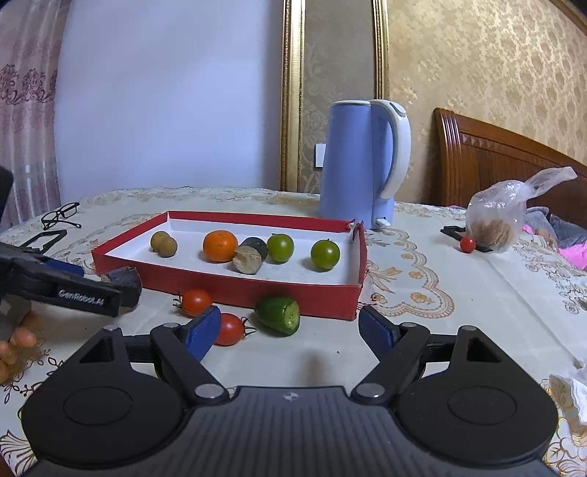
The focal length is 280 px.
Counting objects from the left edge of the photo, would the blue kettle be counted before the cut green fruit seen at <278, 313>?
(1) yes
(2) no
2
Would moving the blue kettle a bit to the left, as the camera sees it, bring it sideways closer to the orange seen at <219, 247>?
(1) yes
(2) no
1
